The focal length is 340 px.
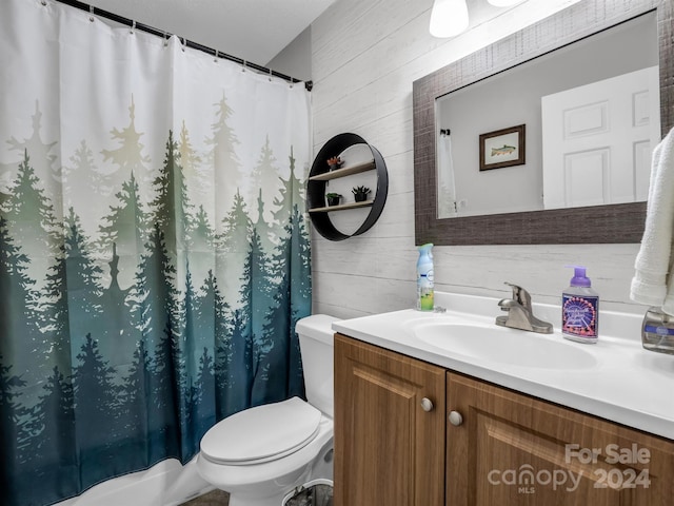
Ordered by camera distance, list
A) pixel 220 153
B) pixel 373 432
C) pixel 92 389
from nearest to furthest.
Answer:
pixel 373 432 → pixel 92 389 → pixel 220 153

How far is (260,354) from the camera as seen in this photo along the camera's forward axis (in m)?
1.75

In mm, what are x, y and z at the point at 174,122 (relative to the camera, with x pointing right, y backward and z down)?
(-710, -1466, -567)

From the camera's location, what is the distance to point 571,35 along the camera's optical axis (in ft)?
3.06

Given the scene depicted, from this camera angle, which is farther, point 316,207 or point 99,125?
point 316,207

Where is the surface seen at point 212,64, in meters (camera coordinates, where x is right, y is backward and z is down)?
(-0.60, -1.61, -0.90)

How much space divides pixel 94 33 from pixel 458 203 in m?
1.57

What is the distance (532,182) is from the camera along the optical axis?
40.4 inches

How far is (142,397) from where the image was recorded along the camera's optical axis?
144 centimetres

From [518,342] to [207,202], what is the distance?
1.36 meters

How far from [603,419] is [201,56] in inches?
74.7

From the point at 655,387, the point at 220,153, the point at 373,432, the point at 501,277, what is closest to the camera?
the point at 655,387

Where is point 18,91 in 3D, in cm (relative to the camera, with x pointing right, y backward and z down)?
(-114, -120, -58)

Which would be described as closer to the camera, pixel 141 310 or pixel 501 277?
pixel 501 277

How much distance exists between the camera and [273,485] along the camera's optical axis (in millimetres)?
1155

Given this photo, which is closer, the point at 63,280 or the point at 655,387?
the point at 655,387

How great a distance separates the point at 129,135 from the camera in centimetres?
142

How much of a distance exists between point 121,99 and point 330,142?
93 centimetres

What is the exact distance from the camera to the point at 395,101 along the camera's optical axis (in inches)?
56.5

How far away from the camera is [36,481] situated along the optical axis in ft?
4.11

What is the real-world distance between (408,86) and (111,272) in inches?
56.6

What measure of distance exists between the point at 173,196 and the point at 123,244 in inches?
11.1

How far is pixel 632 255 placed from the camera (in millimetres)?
858
